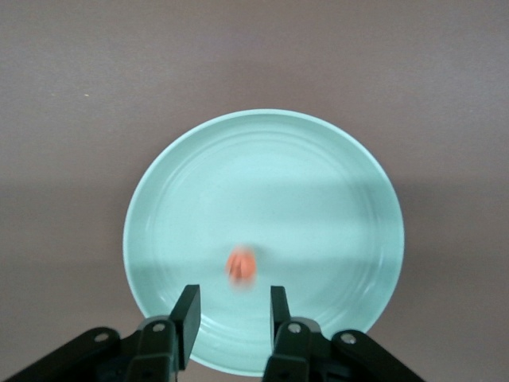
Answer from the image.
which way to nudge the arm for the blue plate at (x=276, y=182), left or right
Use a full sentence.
Relative to the gripper, the blue plate at (x=276, y=182) is on the right.
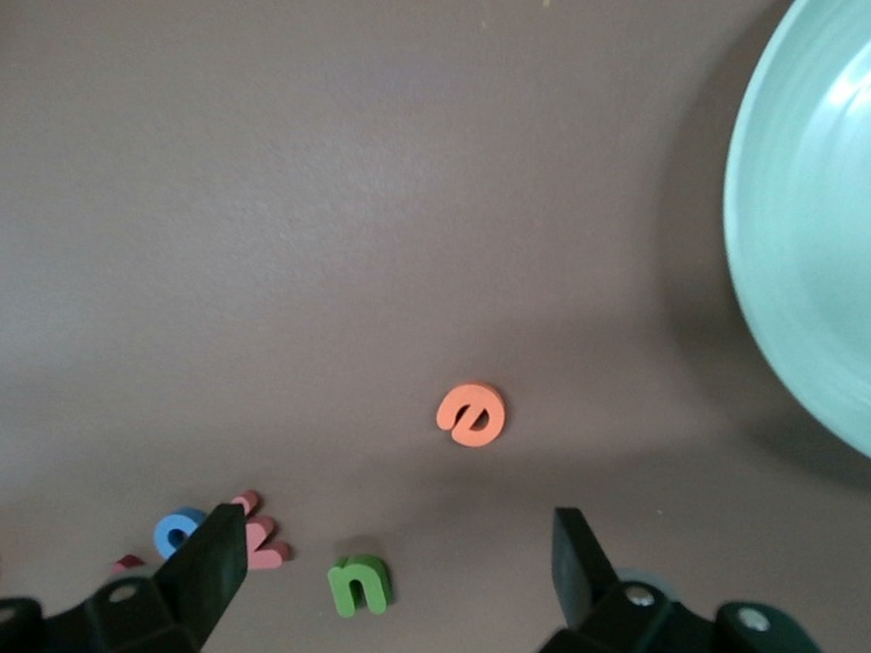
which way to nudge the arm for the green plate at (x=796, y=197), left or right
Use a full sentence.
Relative to the gripper, the green plate at (x=796, y=197) is on the right.
